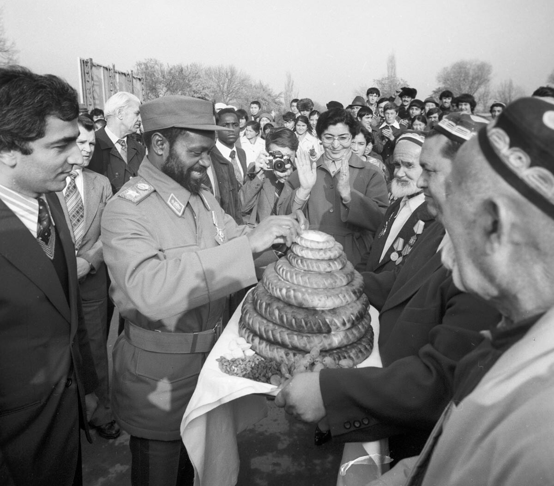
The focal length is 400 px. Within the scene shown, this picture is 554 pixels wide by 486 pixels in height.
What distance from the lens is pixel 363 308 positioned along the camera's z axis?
211cm

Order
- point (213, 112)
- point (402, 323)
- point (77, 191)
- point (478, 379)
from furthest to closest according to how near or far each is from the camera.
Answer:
point (77, 191), point (213, 112), point (402, 323), point (478, 379)

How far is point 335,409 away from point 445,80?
29382 mm

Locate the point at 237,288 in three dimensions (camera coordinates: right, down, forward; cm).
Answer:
(-21, 24, 214)

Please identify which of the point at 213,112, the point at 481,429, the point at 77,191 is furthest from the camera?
the point at 77,191

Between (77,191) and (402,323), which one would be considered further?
(77,191)

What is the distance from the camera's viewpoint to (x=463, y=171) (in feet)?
3.00

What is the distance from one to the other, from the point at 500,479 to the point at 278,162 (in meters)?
4.54

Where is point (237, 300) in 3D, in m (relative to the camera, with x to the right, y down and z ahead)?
(-0.34, 0.51, 3.55)

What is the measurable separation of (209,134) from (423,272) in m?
1.44

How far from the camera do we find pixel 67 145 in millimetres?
2104

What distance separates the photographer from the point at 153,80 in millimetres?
42250

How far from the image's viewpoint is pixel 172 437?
7.25 ft

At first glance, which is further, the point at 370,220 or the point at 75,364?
the point at 370,220

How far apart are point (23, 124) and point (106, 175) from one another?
3.61m

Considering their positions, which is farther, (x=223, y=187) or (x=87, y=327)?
(x=223, y=187)

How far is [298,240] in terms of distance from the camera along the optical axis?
2137 millimetres

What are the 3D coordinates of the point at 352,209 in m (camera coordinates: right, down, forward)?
(0.74, -0.33, 3.97)

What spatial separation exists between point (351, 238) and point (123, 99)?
11.8 feet

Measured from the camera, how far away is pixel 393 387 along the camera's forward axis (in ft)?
5.38

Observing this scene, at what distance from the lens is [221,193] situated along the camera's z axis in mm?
4891

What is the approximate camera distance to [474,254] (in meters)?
0.91

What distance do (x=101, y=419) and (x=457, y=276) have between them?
352cm
